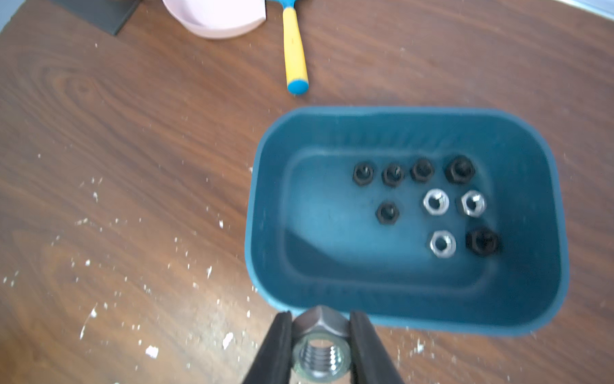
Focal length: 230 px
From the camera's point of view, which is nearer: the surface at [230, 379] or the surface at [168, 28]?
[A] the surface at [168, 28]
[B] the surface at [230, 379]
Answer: [B] the surface at [230, 379]
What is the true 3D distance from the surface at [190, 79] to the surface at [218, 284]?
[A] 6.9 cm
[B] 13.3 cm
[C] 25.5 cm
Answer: [C] 25.5 cm
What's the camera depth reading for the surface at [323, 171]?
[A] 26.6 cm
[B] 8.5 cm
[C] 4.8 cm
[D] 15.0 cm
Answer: [A] 26.6 cm
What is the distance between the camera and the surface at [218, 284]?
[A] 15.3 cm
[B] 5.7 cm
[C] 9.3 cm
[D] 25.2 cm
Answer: [D] 25.2 cm
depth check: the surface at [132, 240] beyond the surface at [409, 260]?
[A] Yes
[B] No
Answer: [A] Yes
